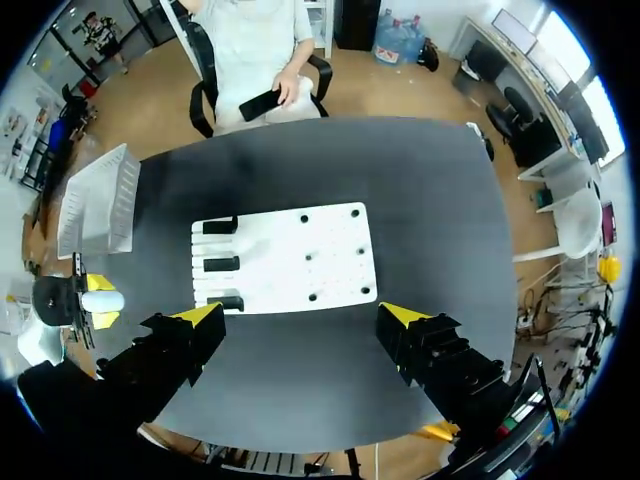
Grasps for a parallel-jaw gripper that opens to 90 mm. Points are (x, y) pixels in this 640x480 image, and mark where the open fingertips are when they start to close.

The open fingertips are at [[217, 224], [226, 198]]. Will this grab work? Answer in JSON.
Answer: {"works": false, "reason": "finger_hits_object"}

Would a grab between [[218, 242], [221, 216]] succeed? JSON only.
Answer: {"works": true}

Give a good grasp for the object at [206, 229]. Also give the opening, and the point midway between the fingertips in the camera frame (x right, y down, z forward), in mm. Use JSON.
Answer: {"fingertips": [[223, 216], [224, 241]], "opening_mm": 42, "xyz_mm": [-137, -8, 325]}

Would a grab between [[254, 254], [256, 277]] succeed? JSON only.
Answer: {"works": false, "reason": "slips"}

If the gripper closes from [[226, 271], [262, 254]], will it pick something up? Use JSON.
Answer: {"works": false, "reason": "slips"}

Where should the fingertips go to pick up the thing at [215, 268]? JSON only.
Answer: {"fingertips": [[225, 252], [227, 278]]}

